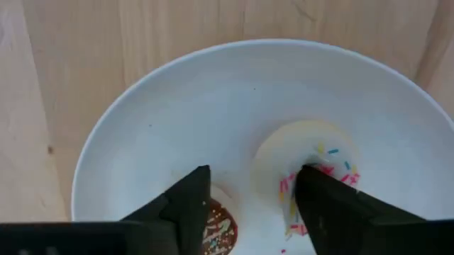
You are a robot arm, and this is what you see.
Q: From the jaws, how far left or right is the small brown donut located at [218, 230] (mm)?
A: 15 millimeters to the left
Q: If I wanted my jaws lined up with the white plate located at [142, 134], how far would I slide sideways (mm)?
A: 55 millimeters to the left
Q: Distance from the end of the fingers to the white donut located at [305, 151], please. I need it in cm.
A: about 2.8 centimeters
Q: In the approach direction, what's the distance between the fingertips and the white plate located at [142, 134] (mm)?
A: about 15 millimeters
